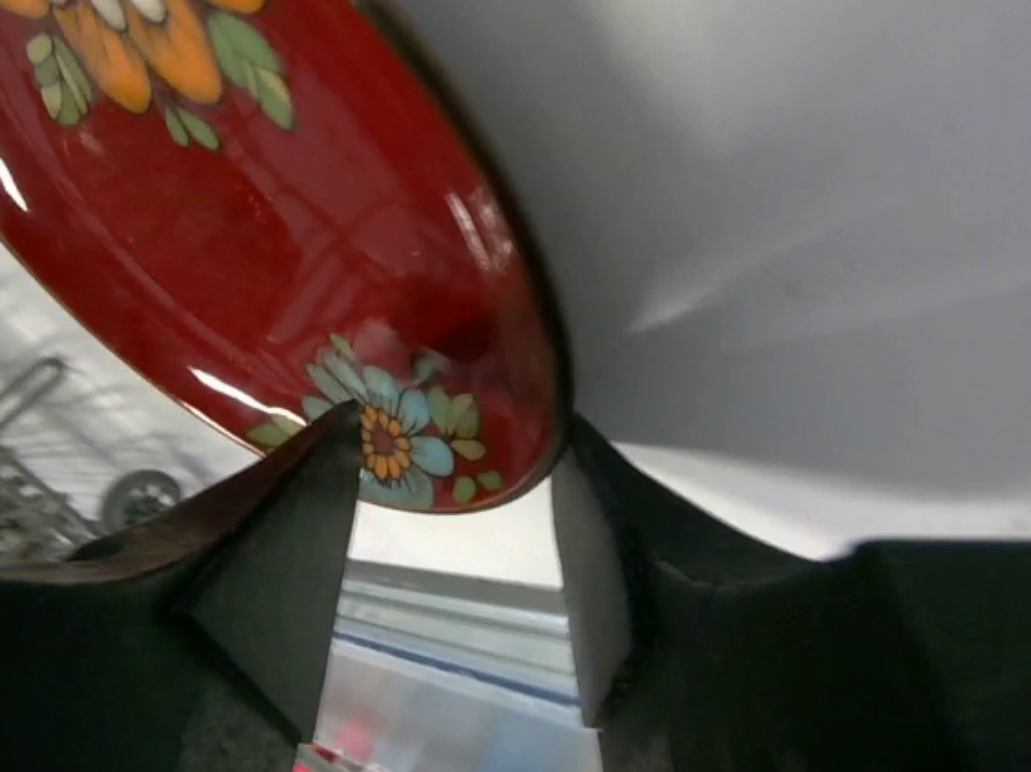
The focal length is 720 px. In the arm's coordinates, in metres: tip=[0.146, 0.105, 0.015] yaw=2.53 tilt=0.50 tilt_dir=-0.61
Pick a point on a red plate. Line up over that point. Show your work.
Red plate: at (163, 93)
Spot straight below the gripper: (453, 420)
Gap right in the picture ~ -0.055 m
Gap up in the picture ~ 0.059 m
Picture right, in the arm's axes = (cos(yaw), sin(yaw)) = (cos(2.53), sin(2.53)) = (-0.819, 0.574)
Picture up, in the arm's axes = (-sin(yaw), cos(yaw)) = (-0.574, -0.819)
Move = gap right * picture right + gap up * picture up = -0.055 * (-0.819, 0.574) + 0.059 * (-0.574, -0.819) = (0.011, -0.080) m
Goal = tip + move = (0.146, 0.105) + (0.011, -0.080) = (0.157, 0.025) m
Distance to move = sqrt(0.011**2 + (-0.080)**2) = 0.081 m
Lined up already (within 0.02 m)? 0.081 >= 0.02, so no
